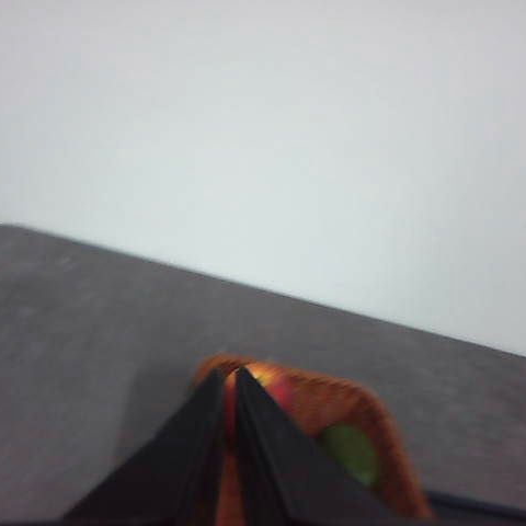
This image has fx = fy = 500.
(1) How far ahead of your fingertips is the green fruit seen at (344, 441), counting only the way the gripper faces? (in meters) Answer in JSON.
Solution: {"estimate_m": 0.255}
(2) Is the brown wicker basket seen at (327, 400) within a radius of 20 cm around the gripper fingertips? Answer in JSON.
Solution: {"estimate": false}
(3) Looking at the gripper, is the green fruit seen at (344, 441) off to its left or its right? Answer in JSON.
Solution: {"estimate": "right"}
